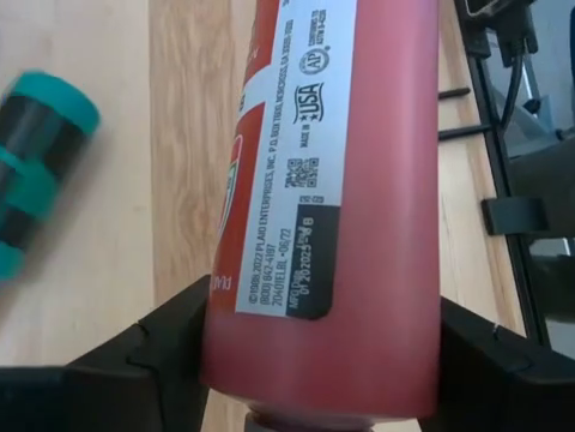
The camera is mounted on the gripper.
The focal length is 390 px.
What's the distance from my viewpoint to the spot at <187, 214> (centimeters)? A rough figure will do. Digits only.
18

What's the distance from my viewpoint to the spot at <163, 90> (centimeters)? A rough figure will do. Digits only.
19

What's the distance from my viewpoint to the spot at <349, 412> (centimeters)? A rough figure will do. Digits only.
6

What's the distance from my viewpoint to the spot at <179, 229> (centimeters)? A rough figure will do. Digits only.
18

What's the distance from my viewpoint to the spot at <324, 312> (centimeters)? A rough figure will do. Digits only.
6

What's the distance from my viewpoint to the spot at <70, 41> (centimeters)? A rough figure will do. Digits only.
18

